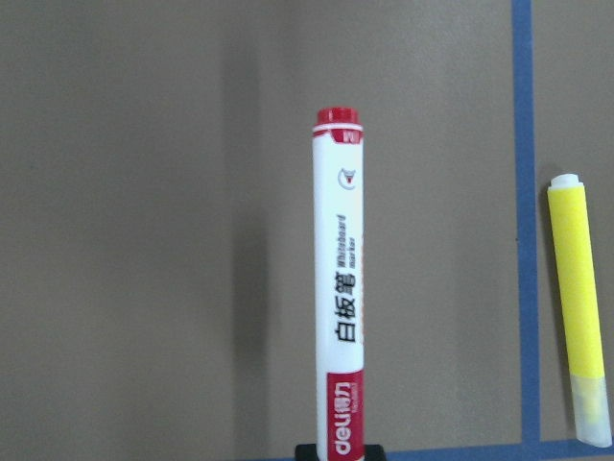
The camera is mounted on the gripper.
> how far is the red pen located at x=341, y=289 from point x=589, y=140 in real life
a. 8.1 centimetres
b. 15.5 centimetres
b
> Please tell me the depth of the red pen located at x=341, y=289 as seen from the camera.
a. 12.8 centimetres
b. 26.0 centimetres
a
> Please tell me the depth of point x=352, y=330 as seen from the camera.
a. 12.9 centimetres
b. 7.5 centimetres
a
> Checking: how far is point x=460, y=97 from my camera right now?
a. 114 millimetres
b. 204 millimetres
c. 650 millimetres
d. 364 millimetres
b
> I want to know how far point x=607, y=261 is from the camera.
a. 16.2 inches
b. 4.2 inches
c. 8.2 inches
c
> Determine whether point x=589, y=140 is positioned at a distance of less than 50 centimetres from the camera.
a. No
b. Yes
b
